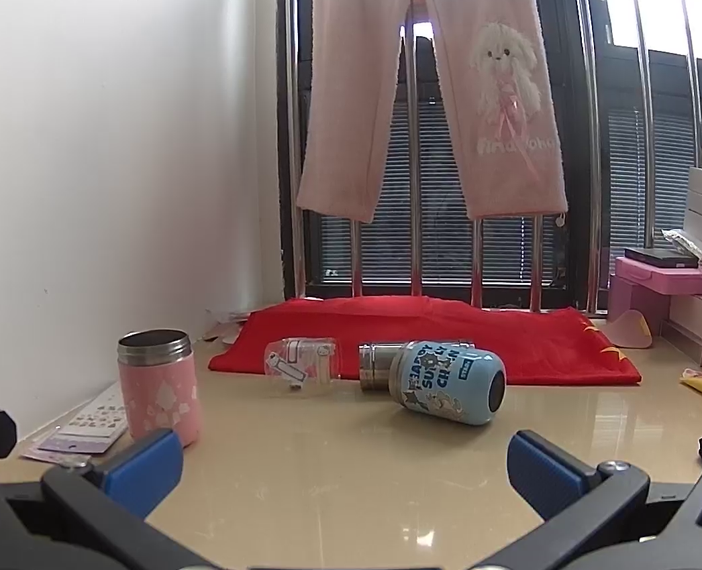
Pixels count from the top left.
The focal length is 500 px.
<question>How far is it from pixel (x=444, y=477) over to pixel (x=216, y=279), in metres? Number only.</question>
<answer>0.720</answer>
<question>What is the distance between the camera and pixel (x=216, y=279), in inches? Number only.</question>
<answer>39.9</answer>
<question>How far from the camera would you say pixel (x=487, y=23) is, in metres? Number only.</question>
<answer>0.871</answer>
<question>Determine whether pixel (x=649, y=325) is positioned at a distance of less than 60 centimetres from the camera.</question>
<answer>No</answer>
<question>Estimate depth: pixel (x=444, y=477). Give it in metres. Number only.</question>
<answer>0.420</answer>
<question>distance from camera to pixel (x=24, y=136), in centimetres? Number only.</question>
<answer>48.5</answer>
